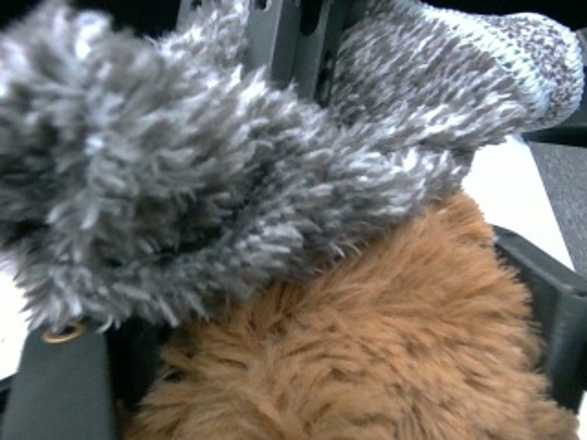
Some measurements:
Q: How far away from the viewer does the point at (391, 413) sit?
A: 0.064 meters
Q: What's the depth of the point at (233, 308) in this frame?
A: 0.071 meters
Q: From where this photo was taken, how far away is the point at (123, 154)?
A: 0.071 meters
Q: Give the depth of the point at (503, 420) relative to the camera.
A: 0.066 meters
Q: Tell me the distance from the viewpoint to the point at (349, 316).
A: 0.070 meters
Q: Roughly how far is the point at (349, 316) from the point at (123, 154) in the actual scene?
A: 0.049 meters
